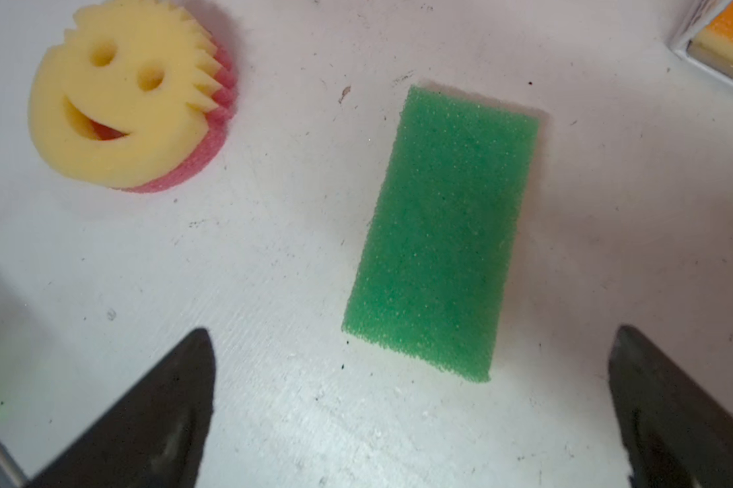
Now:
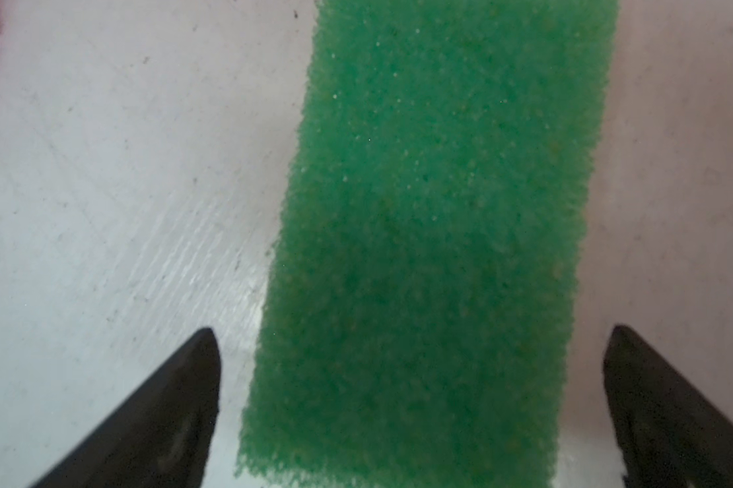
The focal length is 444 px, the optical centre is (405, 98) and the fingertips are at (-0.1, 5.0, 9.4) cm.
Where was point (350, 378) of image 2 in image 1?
[401, 288]
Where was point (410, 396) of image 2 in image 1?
[428, 301]
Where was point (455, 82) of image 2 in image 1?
[460, 155]
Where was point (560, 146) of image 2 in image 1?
[507, 189]
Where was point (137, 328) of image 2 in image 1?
[286, 271]
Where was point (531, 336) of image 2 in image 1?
[487, 279]
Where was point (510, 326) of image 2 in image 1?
[477, 272]
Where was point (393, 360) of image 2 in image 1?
[421, 282]
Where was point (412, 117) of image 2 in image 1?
[439, 170]
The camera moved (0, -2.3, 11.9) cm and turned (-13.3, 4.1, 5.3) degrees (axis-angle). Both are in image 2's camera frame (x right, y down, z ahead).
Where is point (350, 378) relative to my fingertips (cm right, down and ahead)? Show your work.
In image 1: (401, 288)
Lens distortion: small
With the camera's turn undone = (401, 288) rotated by (13.3, -4.1, -5.3) degrees = (382, 177)
Parallax in y = 177 - 378 = -201 px
Pixels from centre = 177 - 98 = 79 px
Depth = (focal length * move down - pixels from centre * move ahead) / parallax = (444 * (-2.3) - 79 * 11.9) / (-201) = (-1021.2 - 940.1) / (-201) = -1961.3 / (-201) = 9.8 cm
Right of the camera ≈ -1.2 cm
Down from the camera ≈ 5.8 cm
From the fingertips = (right, down, depth) - fingertips = (-1.2, 5.8, 9.8) - (-0.1, 5.0, 9.4) = (-1.1, 0.8, 0.4) cm
Between the fingers? yes
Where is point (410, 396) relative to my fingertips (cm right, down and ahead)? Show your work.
In image 1: (428, 301)
Lens distortion: small
With the camera's turn undone = (428, 301) rotated by (13.3, -4.1, -5.3) degrees = (408, 185)
Parallax in y = 185 - 396 = -211 px
Pixels from centre = 185 - 98 = 87 px
Depth = (focal length * move down - pixels from centre * move ahead) / parallax = (444 * (-2.3) - 87 * 11.9) / (-211) = (-1021.2 - 1035.3) / (-211) = -2056.5 / (-211) = 9.7 cm
Right of the camera ≈ 0.1 cm
Down from the camera ≈ 6.2 cm
From the fingertips = (right, down, depth) - fingertips = (0.1, 6.2, 9.7) - (-0.1, 5.0, 9.4) = (0.2, 1.2, 0.3) cm
Between the fingers? maybe
